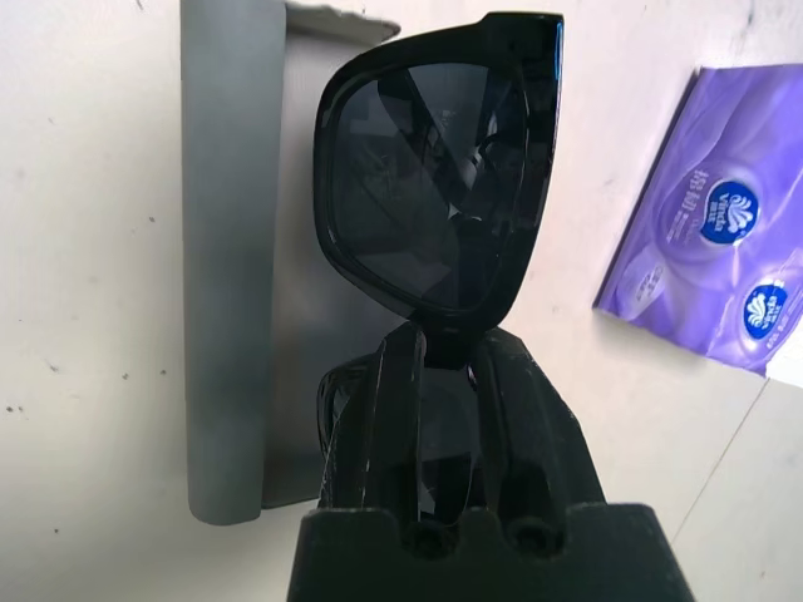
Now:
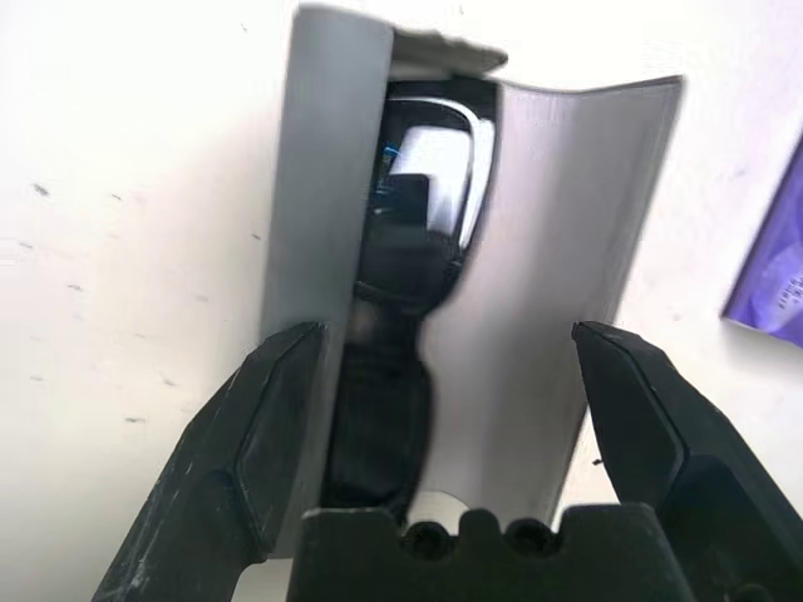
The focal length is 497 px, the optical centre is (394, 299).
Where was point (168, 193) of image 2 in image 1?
[57, 170]
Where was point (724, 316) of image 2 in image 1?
[595, 307]
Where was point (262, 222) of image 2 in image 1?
[161, 205]
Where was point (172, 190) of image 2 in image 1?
[61, 166]
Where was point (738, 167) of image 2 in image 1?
[607, 177]
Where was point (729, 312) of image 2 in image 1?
[599, 304]
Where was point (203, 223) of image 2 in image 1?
[96, 203]
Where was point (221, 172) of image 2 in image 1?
[117, 151]
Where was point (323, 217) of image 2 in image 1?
[224, 203]
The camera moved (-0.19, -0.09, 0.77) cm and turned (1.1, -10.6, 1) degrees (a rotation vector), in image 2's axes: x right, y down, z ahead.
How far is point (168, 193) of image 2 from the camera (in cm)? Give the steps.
Same point in image 1: (57, 170)
Lens distortion: small
Corrected for the turn = (57, 170) rotated by (-1.1, 10.6, -1) degrees = (177, 197)
Parallax in x = 177 − 168 = 9 px, too small to triangulate
Depth ≈ 12.9 cm
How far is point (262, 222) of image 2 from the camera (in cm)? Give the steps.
Same point in image 1: (161, 205)
Lens distortion: small
Corrected for the turn = (161, 205) rotated by (-1.1, 10.6, -1) degrees = (264, 224)
Parallax in x = 264 − 262 = 2 px, too small to triangulate
Depth ≈ 13.9 cm
